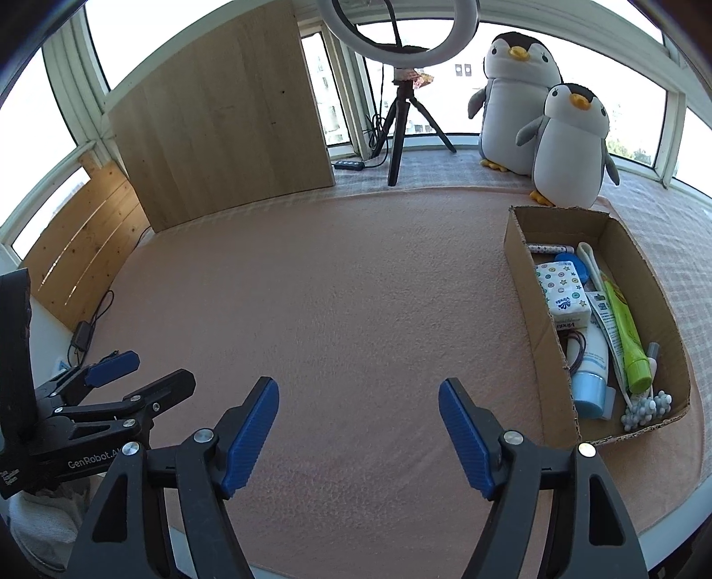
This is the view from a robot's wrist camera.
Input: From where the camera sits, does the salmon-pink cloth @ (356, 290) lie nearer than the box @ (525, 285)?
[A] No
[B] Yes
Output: [A] No
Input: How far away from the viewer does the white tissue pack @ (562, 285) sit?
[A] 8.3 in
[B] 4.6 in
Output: [A] 8.3 in
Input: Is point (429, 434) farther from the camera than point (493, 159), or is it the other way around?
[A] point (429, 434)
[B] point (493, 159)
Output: [B] point (493, 159)
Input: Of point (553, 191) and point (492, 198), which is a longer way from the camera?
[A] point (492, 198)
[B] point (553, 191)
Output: [A] point (492, 198)
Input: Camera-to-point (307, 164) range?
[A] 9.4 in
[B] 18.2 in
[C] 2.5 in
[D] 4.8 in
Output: [B] 18.2 in
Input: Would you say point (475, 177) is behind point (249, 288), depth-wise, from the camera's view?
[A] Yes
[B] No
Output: [A] Yes
